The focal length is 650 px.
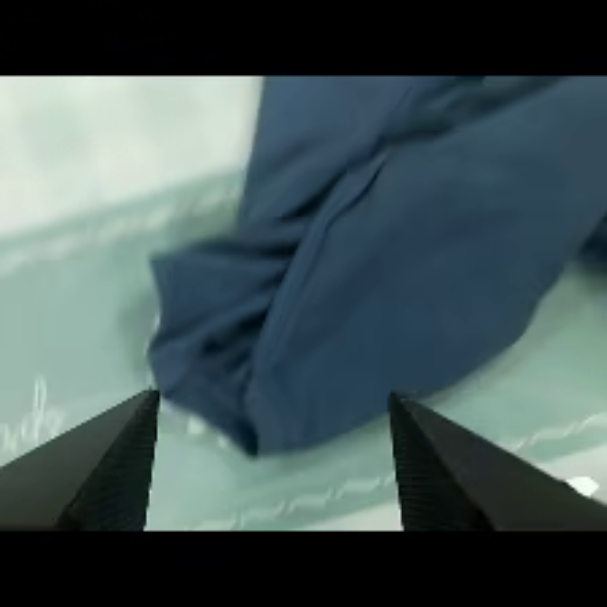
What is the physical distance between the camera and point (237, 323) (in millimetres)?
431

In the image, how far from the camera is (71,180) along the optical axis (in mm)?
437

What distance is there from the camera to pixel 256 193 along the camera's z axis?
43.7 centimetres

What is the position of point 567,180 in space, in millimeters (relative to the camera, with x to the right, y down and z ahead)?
(187, -88, 428)

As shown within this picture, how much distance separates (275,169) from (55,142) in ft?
0.487

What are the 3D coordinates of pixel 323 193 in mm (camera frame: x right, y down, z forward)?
(27, -80, 435)

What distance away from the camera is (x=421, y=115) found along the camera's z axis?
0.435 metres

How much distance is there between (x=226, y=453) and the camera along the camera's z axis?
1.452 feet

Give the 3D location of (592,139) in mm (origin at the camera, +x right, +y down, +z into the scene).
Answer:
(203, -114, 427)

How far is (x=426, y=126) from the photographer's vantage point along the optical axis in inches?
17.15

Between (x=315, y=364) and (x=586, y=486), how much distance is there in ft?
0.675

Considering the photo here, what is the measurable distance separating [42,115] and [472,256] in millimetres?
303

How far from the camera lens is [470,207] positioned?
42.6cm

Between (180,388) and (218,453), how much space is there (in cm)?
5.3

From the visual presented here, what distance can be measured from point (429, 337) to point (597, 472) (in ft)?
0.500

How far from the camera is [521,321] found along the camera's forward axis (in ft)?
1.433

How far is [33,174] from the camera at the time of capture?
437 mm

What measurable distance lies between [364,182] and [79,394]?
239mm
